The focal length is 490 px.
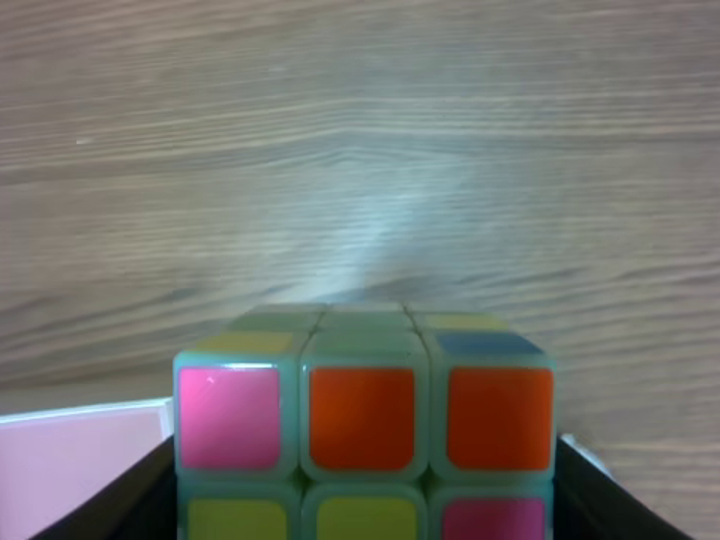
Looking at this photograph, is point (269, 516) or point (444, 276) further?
point (444, 276)

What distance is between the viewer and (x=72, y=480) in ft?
1.136

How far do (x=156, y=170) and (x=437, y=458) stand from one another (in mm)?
327

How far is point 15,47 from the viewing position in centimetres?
34.7

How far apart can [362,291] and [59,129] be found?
0.807ft

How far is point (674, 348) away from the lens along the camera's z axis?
31.9cm

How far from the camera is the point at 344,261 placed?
0.333m

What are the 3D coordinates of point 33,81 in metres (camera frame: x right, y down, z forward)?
(-0.235, -0.136, 0.347)

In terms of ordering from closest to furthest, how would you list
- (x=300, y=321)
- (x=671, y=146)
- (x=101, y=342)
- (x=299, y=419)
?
(x=299, y=419) → (x=300, y=321) → (x=671, y=146) → (x=101, y=342)

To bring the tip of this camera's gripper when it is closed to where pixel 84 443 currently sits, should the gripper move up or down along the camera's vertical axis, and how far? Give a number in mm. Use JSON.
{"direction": "down", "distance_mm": 89}

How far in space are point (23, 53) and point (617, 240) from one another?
1.431ft

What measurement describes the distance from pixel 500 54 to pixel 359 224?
14.8 cm

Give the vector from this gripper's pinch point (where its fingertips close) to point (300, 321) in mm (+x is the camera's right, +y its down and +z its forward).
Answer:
(-12, -24, 6)

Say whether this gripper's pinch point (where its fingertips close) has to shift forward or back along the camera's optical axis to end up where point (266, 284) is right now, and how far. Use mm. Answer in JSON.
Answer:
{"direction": "forward", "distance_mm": 242}

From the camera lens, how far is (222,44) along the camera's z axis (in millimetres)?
337

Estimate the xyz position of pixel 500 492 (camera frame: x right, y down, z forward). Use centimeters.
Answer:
(2.0, 3.2, 6.9)

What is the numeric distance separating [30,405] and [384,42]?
31.7cm

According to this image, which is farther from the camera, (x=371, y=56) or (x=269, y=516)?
(x=371, y=56)

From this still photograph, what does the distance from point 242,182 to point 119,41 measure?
0.444ft

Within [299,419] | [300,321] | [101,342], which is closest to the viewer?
[299,419]

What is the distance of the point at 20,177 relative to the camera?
348 mm

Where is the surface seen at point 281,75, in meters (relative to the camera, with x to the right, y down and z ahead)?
(-0.054, -0.134, 0.335)

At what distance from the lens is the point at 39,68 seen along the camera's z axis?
1.136 ft

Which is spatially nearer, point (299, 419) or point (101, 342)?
point (299, 419)

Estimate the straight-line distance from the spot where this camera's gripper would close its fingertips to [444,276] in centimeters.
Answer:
24.2

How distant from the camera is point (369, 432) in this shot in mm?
68

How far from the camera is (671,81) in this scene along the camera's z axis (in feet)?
1.043
